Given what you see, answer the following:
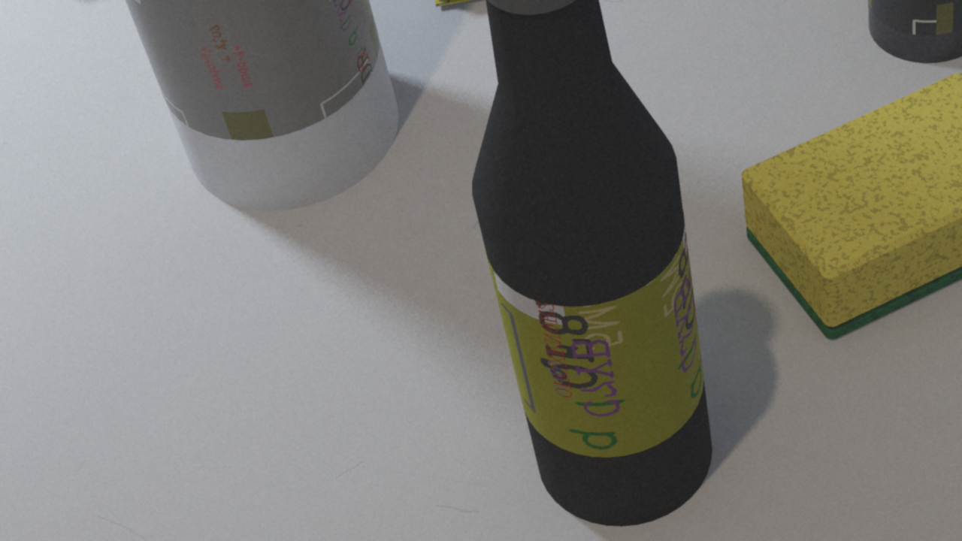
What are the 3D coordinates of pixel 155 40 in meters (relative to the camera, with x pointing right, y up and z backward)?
(-0.120, 0.085, -0.710)

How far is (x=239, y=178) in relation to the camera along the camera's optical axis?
0.753m

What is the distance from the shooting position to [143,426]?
27.64 inches

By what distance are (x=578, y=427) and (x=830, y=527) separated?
94mm

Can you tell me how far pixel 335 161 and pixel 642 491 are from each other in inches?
7.93

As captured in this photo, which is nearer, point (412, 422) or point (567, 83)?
point (567, 83)

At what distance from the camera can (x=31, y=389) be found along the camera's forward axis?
2.371 ft

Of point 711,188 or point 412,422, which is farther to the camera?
point 711,188

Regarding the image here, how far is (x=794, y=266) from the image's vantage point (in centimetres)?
67.6

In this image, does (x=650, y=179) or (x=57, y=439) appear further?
(x=57, y=439)

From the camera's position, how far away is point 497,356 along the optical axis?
2.285 feet

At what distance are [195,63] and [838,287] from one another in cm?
24.6

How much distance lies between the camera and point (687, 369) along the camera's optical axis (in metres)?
0.600

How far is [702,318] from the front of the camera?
2.273ft

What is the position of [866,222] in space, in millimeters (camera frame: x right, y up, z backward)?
(132, 17, -662)

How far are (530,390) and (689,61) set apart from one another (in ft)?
0.740

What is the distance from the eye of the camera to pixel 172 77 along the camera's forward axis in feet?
2.369
